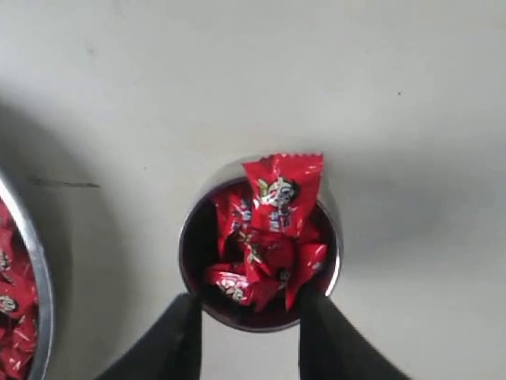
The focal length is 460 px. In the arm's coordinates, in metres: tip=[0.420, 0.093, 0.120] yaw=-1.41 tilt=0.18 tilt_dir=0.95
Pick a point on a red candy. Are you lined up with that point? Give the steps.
Red candy: pixel (285, 181)
Going straight down, the gripper lands at: (269, 249)
Error right in the image ~ 0.006 m
Error up in the image ~ 0.028 m
Image right, in the arm's axes = (cos(yaw), sin(yaw)) = (cos(-1.41), sin(-1.41)) = (0.160, -0.987)
Image up, in the arm's axes = (-sin(yaw), cos(yaw)) = (0.987, 0.160)
Move = error right * image right + error up * image up = 0.006 * (0.160, -0.987) + 0.028 * (0.987, 0.160) = (0.029, -0.001) m
Goal = tip + move = (0.420, 0.093) + (0.029, -0.001) = (0.449, 0.092) m
Length of the move = sqrt(0.029**2 + (-0.001)**2) = 0.029 m
Lined up (within 0.02 m)? 0.029 >= 0.02, so no
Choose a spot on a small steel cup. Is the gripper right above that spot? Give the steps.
Small steel cup: pixel (198, 248)
Going straight down, the gripper lands at: (269, 249)
Error right in the image ~ -0.031 m
Error up in the image ~ -0.005 m
Image right, in the arm's axes = (cos(yaw), sin(yaw)) = (cos(-1.41), sin(-1.41)) = (0.160, -0.987)
Image up, in the arm's axes = (-sin(yaw), cos(yaw)) = (0.987, 0.160)
Move = error right * image right + error up * image up = -0.031 * (0.160, -0.987) + (-0.005) * (0.987, 0.160) = (-0.010, 0.030) m
Goal = tip + move = (0.420, 0.093) + (-0.010, 0.030) = (0.410, 0.123) m
Length of the move = sqrt((-0.010)**2 + 0.030**2) = 0.032 m
Lined up (within 0.02 m)? 0.032 >= 0.02, so no
